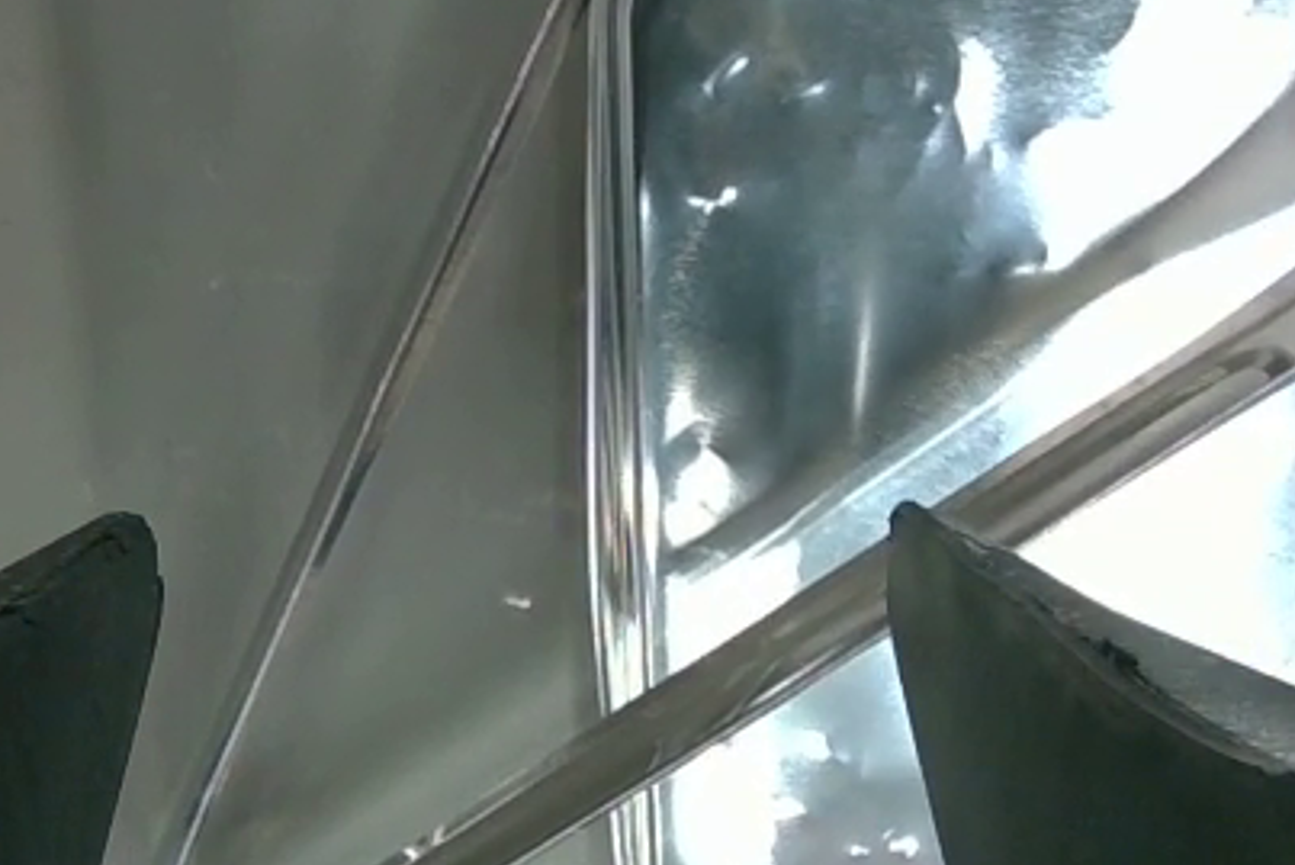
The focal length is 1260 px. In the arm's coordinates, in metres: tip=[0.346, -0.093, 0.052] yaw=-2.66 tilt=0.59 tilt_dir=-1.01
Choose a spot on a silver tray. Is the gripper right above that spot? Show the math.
Silver tray: at (637, 413)
Going straight down, the gripper lands at: (532, 443)
Error right in the image ≈ 0.015 m
Error up in the image ≈ 0.005 m
Image right, in the arm's axes = (cos(yaw), sin(yaw)) = (cos(-2.66), sin(-2.66)) = (-0.886, -0.463)
Image up, in the arm's axes = (-sin(yaw), cos(yaw)) = (0.463, -0.886)
Move = error right × image right + error up × image up = 0.015 × (-0.886, -0.463) + 0.005 × (0.463, -0.886) = (-0.011, -0.011) m
Goal = tip + move = (0.346, -0.093) + (-0.011, -0.011) = (0.335, -0.104) m
Distance to move = √((-0.011)² + (-0.011)²) = 0.016 m
Lined up (within 0.02 m)? 0.016 < 0.02, so yes
